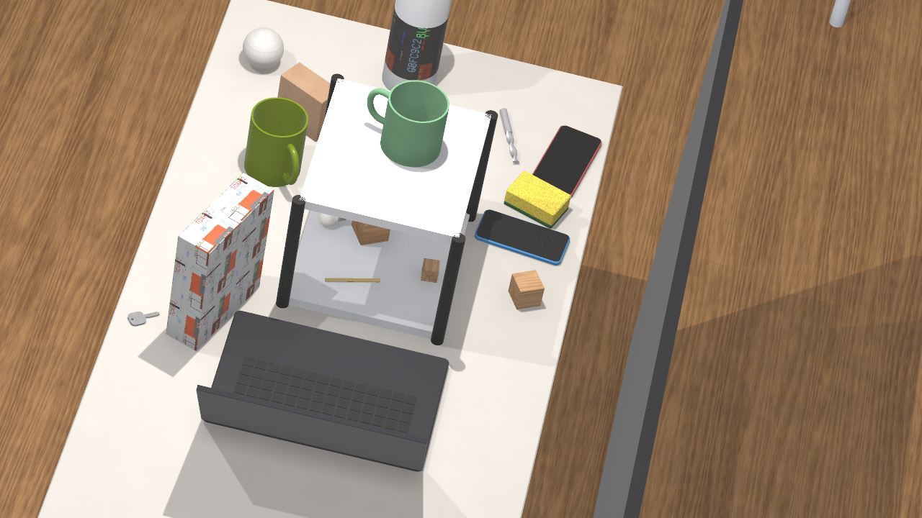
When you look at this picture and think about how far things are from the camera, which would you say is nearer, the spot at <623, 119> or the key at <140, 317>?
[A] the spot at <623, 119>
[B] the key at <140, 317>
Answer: B
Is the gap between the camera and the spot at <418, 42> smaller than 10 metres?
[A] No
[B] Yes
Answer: B
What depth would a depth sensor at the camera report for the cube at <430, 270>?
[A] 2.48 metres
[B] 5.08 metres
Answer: B
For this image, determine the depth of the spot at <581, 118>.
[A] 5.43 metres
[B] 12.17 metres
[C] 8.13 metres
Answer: A
